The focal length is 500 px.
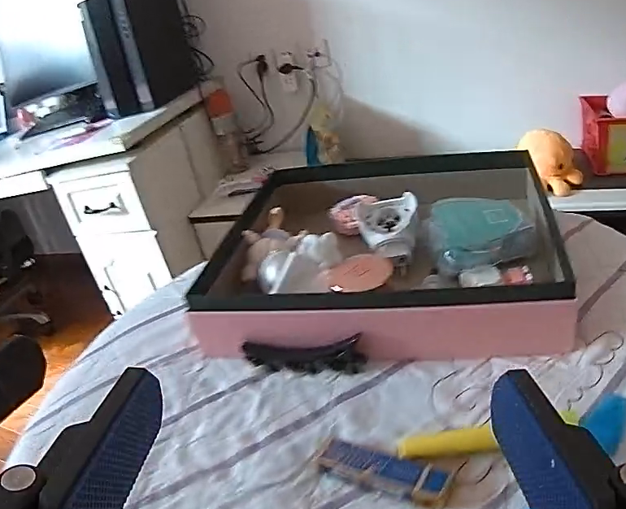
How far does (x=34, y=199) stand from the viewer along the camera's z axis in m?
2.12

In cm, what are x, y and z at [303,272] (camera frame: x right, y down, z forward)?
(-0.7, 1.4, 37.6)

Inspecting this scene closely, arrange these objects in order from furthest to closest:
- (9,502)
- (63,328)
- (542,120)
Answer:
(63,328), (542,120), (9,502)

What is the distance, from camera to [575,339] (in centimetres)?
31.9

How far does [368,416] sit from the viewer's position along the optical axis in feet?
1.02

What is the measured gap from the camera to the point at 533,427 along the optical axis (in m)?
0.09

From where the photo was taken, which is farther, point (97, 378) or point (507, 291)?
point (97, 378)

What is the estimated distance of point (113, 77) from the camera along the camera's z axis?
1.25m

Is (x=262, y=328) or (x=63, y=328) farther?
(x=63, y=328)

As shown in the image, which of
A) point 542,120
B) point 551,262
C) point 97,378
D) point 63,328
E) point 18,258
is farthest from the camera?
point 63,328

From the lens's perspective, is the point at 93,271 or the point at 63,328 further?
the point at 63,328

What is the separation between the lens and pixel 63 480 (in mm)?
73

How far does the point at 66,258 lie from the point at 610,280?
2.41 m

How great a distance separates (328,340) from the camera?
35.2 centimetres

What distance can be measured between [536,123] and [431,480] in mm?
1338

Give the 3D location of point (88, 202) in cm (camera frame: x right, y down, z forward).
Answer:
(-59.9, -13.5, 123.7)

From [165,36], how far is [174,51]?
0.06 meters

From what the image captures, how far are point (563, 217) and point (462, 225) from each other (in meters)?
0.17

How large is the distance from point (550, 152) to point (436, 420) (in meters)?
1.01

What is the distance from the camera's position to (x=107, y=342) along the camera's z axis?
0.43m

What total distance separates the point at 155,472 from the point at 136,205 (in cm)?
99.4

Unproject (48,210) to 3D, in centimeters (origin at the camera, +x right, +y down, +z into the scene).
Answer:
(-124.8, -20.4, 212.6)

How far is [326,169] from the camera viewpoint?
540 millimetres
